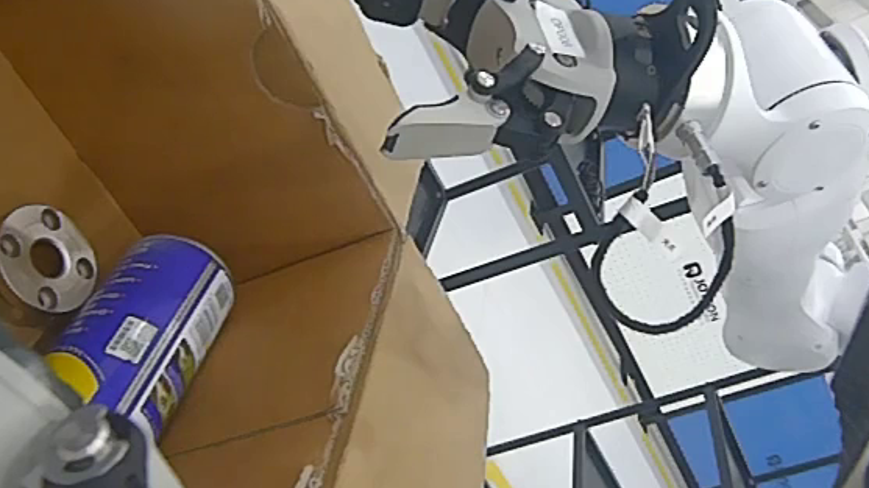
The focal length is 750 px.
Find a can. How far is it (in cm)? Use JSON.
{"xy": [134, 345], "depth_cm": 32.4}
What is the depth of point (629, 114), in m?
0.357
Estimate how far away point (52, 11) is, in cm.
35.9
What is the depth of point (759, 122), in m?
0.372
